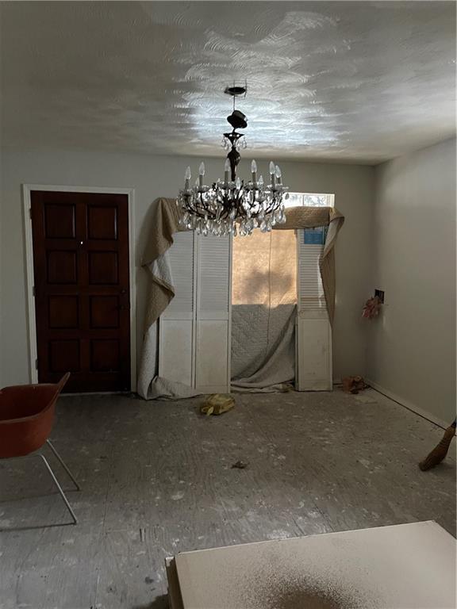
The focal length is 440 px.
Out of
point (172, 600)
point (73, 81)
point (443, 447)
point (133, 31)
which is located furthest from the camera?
point (443, 447)

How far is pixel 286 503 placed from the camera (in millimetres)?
2668

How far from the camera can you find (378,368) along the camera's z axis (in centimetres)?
483

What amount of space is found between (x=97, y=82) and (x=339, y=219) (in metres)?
2.99

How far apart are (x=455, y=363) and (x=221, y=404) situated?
2072 mm

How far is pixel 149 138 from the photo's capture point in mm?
3730

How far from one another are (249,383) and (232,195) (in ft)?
9.29

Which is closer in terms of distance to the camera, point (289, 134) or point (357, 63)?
point (357, 63)

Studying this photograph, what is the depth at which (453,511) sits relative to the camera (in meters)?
2.58

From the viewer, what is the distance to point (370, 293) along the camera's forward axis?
196 inches

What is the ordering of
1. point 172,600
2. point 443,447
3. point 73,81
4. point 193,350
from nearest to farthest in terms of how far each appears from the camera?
1. point 172,600
2. point 73,81
3. point 443,447
4. point 193,350

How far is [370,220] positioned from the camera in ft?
16.2

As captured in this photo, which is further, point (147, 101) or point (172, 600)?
point (147, 101)

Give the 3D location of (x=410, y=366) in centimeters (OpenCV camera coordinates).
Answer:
(177, 61, 426)

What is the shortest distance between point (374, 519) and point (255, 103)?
2.62m

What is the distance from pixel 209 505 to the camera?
2641mm

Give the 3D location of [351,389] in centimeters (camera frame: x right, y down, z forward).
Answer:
(134, 93, 477)

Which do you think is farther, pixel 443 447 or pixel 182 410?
pixel 182 410

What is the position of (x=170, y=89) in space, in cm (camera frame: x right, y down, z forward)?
(-34, -126, 257)

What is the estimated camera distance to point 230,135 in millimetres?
2654

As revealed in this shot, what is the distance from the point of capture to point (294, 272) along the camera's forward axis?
4.87 meters

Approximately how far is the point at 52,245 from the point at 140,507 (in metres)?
2.78

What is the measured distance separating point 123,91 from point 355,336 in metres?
3.61
